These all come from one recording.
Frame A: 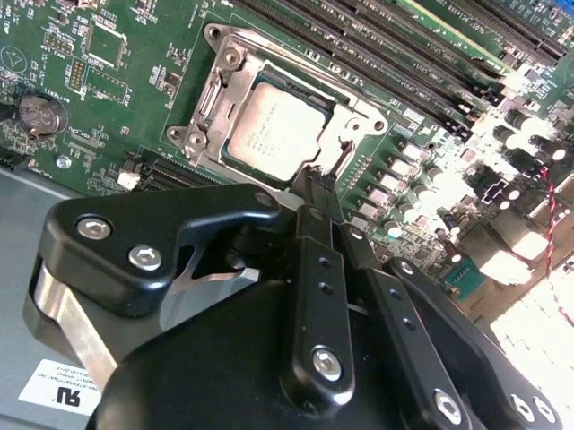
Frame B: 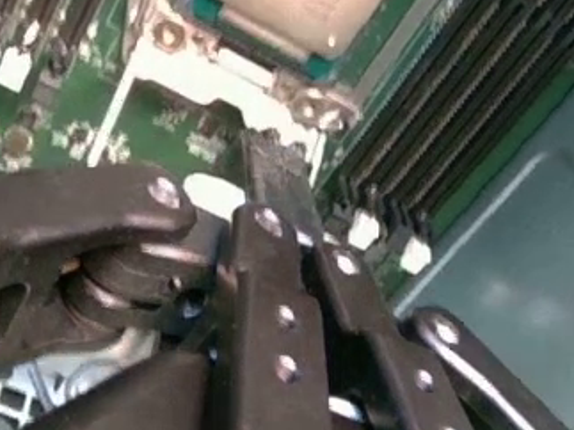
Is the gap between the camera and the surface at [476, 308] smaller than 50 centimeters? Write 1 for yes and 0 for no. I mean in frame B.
1
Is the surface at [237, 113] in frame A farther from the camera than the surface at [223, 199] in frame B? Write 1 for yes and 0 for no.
1
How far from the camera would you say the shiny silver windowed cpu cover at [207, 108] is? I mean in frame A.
About 17.8 centimeters.
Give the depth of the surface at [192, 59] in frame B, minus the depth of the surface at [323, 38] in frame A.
3.4 centimeters.
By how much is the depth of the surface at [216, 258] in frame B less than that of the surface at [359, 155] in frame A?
8.4 centimeters.
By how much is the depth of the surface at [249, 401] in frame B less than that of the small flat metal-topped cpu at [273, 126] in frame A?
10.6 centimeters.
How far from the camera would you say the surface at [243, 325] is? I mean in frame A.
About 7.2 centimeters.
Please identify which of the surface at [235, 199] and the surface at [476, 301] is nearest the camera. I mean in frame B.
The surface at [235, 199].
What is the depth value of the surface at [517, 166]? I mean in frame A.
About 19.4 centimeters.
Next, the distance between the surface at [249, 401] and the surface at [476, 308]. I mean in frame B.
About 16.0 centimeters.
